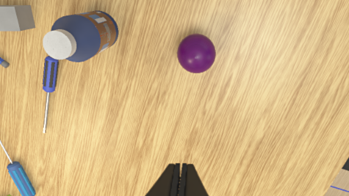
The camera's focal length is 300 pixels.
Input: what sideways move puts the gripper in line with the bottle, in cm?
Output: 12.8 to the left
Input: what sideways move puts the gripper in line with the screwdriver located at (49, 83), in cm?
Output: 22.8 to the left
Input: what sideways move puts the gripper in line with the ball, in cm?
Output: 0.1 to the right
Input: what sideways move puts the gripper in line with the block located at (4, 18), in cm?
Output: 25.8 to the left
